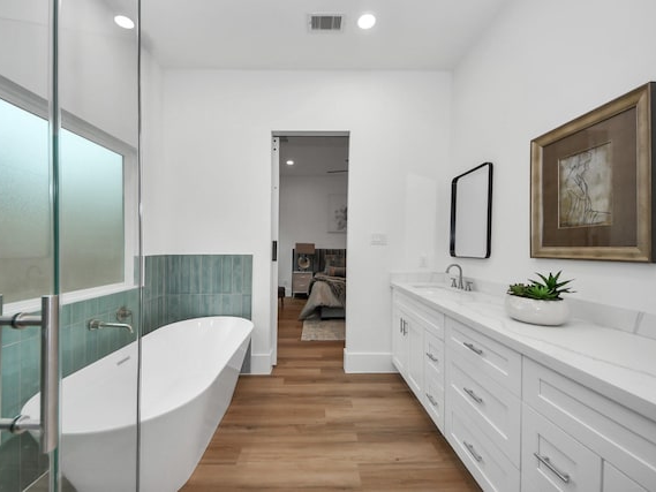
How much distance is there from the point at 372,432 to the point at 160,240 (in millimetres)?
2231

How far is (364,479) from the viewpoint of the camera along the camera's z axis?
142cm

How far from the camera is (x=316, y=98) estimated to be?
8.31ft

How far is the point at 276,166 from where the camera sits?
8.77 feet

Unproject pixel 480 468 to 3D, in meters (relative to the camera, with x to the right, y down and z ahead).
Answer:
(0.67, 0.98, 1.25)

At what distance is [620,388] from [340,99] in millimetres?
2585

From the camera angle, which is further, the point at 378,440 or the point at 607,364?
the point at 378,440

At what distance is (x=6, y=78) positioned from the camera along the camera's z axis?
71 cm

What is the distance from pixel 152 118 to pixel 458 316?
2750mm

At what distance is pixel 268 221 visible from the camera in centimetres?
252

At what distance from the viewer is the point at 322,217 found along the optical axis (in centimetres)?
652

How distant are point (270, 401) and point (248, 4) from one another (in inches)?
111

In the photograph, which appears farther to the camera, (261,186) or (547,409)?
(261,186)

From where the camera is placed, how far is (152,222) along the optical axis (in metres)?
2.28

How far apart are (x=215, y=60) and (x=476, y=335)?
9.35 feet

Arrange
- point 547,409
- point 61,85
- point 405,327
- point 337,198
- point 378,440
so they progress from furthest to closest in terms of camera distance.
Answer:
point 337,198, point 405,327, point 378,440, point 547,409, point 61,85

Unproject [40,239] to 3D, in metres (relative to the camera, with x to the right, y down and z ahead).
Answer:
(-0.64, -0.02, 0.58)

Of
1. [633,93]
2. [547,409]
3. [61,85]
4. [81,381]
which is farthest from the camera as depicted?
[633,93]

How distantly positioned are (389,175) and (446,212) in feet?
2.06

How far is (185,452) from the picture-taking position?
124cm

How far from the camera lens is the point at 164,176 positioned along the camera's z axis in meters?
2.43

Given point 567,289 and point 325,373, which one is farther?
point 325,373

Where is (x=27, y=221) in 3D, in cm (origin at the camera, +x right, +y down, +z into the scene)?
(-68, -6, 59)
